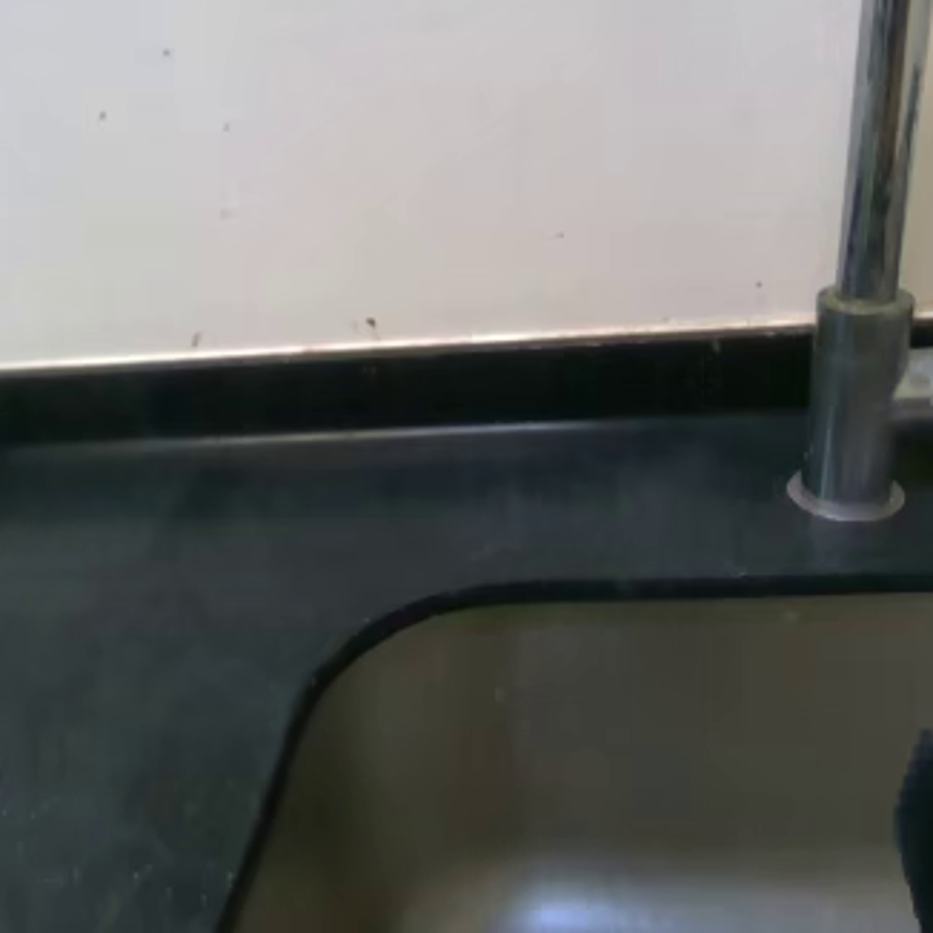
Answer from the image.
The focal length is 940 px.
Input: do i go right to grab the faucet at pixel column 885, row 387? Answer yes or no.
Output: yes
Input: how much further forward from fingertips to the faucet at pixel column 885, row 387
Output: Something like 27.0 centimeters.
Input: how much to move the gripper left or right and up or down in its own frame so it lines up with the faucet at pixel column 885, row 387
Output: Move the gripper 17.0 centimeters to the right and 8.7 centimeters down.
